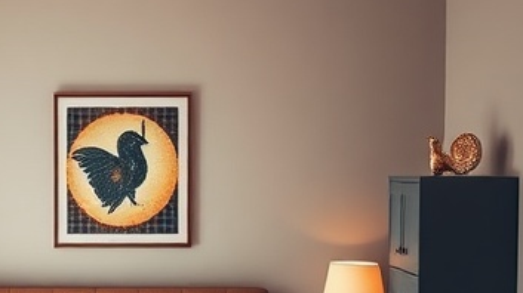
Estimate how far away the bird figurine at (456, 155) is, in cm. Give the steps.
Endpoints: (428, 153), (482, 153)
Actual span ~ 22.9 cm
Apparent span = 482 - 428 = 54 px
Focal length ~ 1090 px
Depth = focal length * actual span / apparent span = 1090 * 22.9 / 54 = 462.2 cm
